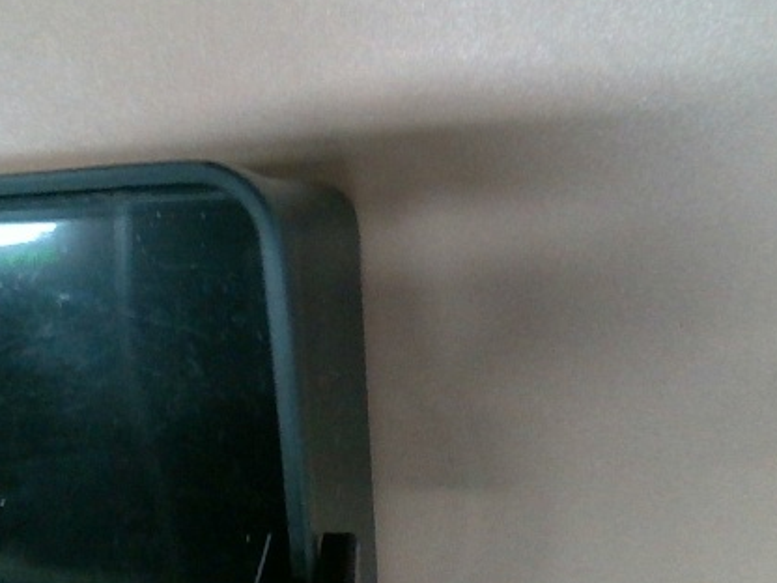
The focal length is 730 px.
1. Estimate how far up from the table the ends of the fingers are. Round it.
The drop is 8cm.
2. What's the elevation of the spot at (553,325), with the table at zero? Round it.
It's 0cm up.
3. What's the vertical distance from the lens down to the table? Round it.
The camera is at 21cm.
